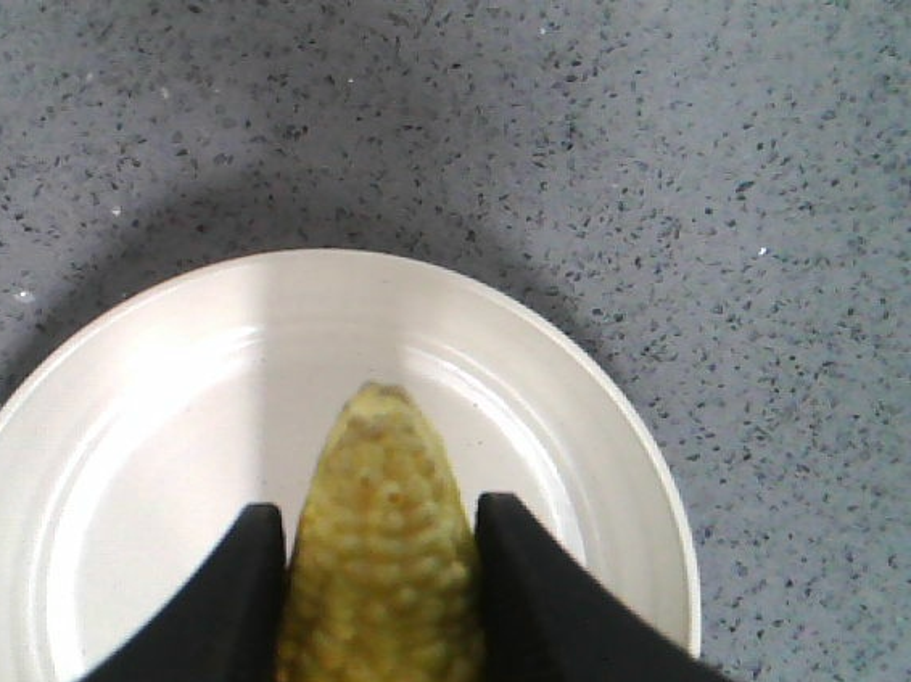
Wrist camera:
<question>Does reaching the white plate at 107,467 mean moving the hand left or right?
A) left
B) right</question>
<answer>A) left</answer>
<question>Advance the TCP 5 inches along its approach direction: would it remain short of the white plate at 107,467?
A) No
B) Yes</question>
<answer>A) No</answer>
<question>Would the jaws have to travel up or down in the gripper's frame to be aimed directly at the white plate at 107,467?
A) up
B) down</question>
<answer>B) down</answer>
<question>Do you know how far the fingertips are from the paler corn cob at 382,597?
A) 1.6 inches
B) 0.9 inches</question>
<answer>B) 0.9 inches</answer>
